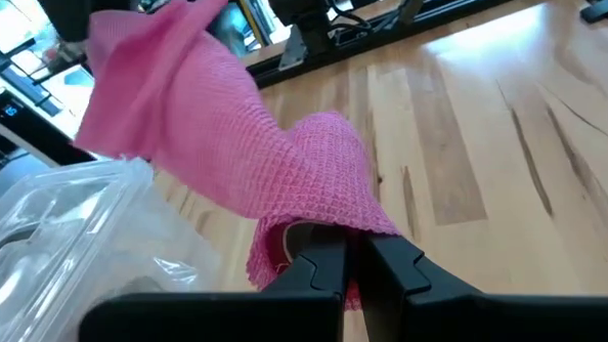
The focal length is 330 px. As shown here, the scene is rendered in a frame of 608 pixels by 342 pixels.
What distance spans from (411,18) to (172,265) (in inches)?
19.00

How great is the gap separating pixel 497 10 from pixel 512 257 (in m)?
0.388

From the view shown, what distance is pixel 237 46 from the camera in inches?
87.38

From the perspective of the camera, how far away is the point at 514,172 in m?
0.302

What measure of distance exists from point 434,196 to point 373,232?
261 millimetres

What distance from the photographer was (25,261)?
0.877ft

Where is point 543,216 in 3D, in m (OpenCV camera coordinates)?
(0.198, 0.038, 0.266)

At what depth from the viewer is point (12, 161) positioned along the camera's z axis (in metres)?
3.858

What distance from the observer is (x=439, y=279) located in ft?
0.207

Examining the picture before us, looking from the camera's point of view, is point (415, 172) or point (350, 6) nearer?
point (415, 172)

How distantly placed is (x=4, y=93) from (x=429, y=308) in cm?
180.4

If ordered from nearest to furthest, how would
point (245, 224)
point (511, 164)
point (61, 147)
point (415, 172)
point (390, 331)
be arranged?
point (390, 331), point (511, 164), point (415, 172), point (245, 224), point (61, 147)

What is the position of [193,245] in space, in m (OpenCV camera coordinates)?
(-0.124, 0.084, 0.374)

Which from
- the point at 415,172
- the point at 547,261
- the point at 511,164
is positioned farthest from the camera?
the point at 415,172

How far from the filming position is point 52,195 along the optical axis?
0.323 meters

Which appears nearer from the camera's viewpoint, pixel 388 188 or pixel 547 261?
pixel 547 261

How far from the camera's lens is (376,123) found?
0.431 meters

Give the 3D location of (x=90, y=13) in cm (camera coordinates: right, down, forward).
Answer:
(-11.4, -8.4, 17.9)

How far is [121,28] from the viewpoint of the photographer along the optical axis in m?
0.175

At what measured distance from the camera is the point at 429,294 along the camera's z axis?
58mm

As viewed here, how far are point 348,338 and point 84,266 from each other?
0.683 ft

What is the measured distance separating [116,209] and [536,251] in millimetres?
336
